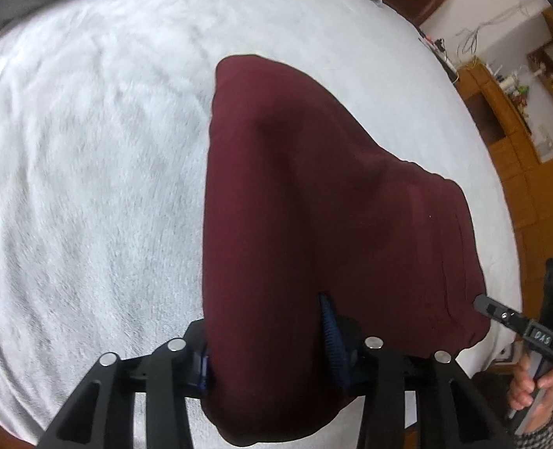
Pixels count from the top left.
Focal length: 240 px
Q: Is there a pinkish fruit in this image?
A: no
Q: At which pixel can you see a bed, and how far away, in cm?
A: <79, 166>, 12.3 cm
